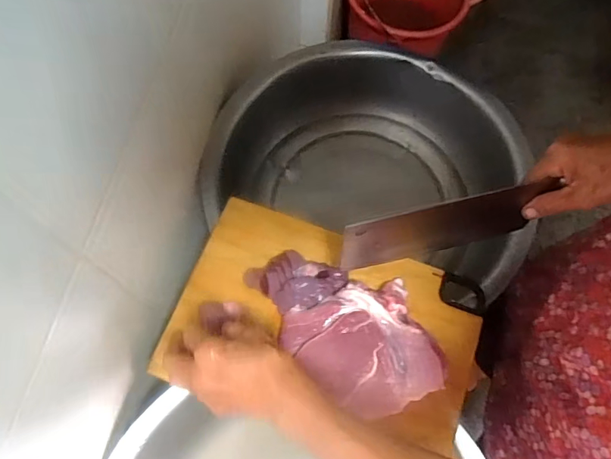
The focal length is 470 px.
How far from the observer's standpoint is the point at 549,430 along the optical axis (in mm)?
498

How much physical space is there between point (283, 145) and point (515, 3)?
138.2 cm

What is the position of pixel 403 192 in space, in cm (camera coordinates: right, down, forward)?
(15.3, -5.8, 73.9)

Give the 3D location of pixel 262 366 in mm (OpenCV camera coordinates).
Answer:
(-35, 111, 379)

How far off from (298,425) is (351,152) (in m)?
0.497

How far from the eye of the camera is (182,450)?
0.543 metres

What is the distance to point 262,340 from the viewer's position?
41.1cm

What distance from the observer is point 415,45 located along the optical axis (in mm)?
1188

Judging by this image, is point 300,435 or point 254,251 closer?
point 300,435

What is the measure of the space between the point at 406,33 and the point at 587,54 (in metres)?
0.833

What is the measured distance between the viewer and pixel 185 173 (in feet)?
1.894

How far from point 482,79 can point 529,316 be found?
3.719 feet

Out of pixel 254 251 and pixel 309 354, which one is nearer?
pixel 309 354

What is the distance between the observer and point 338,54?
2.263 feet

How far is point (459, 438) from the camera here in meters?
0.502

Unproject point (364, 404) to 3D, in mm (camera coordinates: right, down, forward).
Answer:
(58, 174, 463)

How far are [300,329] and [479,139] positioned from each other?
1.444 ft

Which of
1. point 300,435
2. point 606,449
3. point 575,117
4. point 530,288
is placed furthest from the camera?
point 575,117

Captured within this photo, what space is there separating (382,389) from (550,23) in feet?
5.447

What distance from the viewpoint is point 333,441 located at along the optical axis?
1.076 feet

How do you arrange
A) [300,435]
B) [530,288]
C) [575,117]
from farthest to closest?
[575,117] > [530,288] > [300,435]

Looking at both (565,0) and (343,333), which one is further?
(565,0)

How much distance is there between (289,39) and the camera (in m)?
1.149
